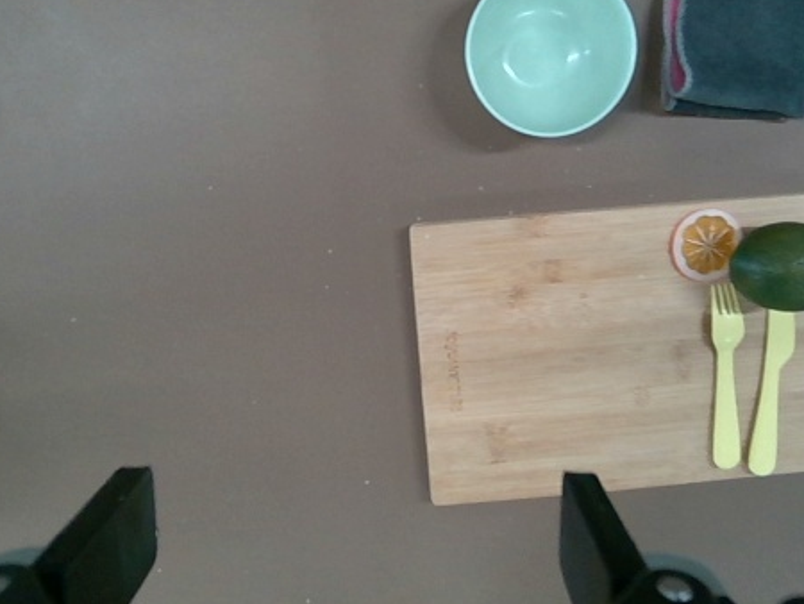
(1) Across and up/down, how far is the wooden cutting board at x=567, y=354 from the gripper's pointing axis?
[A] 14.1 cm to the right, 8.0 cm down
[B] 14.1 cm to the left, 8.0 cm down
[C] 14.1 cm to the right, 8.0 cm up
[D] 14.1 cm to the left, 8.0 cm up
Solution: [A]
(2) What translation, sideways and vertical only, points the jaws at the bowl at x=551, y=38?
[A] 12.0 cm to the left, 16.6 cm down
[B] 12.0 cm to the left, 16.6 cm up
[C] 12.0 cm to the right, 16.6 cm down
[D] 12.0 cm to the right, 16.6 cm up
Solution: [D]
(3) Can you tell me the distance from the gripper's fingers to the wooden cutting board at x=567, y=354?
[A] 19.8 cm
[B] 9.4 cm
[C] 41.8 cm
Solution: [C]
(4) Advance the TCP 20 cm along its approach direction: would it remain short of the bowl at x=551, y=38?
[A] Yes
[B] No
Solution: [A]
